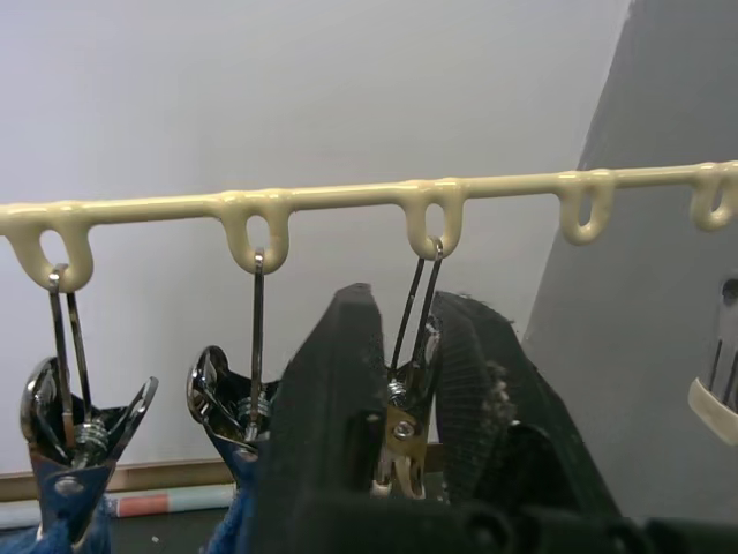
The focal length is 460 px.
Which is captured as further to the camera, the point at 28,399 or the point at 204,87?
the point at 204,87

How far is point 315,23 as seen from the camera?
0.626 meters

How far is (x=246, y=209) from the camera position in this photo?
15.3cm

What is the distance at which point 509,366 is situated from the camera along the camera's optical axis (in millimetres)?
73

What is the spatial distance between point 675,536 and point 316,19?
0.700 m

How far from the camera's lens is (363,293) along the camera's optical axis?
3.73 inches

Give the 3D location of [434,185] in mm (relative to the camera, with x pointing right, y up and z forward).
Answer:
(23, 32, 160)

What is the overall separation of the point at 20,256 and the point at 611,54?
0.857m

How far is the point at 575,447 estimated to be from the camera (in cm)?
6.5

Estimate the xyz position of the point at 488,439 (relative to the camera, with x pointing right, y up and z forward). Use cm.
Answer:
(1.8, -2.4, 6.7)

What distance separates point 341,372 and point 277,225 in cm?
10.5

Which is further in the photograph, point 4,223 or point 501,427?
point 4,223

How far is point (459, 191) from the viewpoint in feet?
0.536

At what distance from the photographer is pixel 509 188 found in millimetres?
174

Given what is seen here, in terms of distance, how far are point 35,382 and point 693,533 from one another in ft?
0.876

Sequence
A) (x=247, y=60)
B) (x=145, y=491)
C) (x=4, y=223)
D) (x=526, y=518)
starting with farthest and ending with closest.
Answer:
1. (x=145, y=491)
2. (x=247, y=60)
3. (x=4, y=223)
4. (x=526, y=518)

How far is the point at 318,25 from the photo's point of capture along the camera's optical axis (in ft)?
2.058

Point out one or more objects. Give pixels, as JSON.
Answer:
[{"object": "cream clip hanger", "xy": [345, 196]}, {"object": "metal clip", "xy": [404, 404]}]
